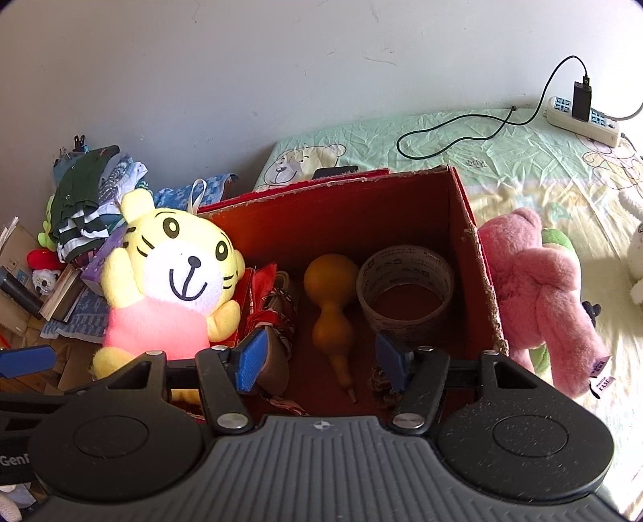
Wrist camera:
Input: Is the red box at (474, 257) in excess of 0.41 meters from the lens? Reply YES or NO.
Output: NO
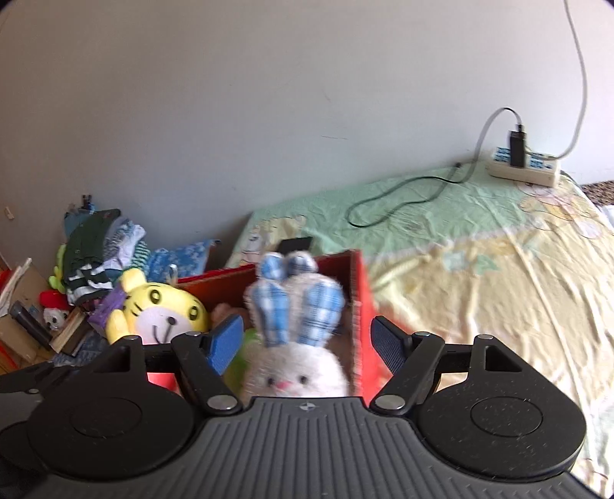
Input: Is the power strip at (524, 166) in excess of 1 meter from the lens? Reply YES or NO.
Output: NO
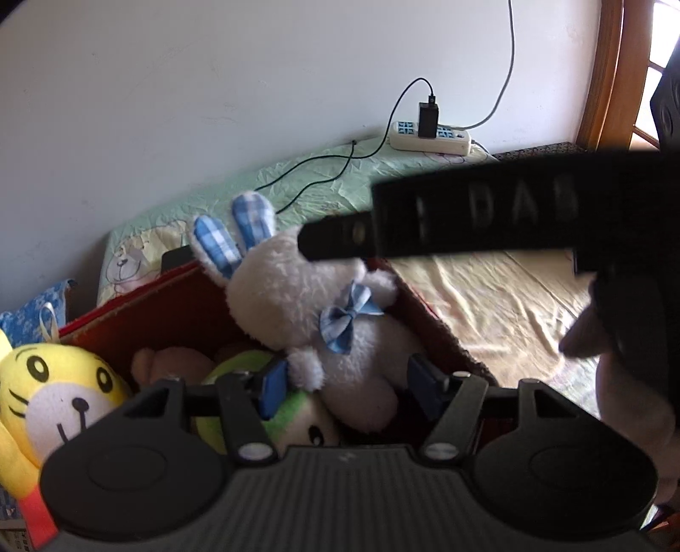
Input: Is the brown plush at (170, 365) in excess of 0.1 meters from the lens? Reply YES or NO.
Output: YES
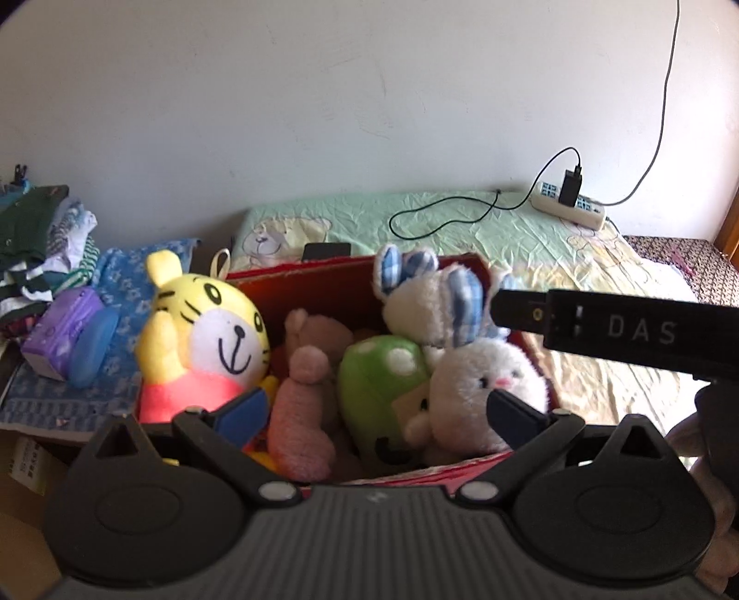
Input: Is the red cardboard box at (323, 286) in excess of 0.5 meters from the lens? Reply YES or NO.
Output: NO
